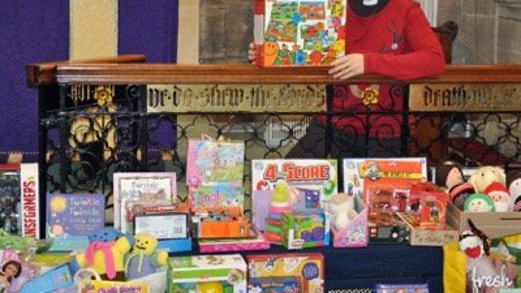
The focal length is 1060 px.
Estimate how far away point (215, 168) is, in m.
4.465
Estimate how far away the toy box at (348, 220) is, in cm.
428.9
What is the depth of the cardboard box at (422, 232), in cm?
429.3
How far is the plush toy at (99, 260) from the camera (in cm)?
405.1
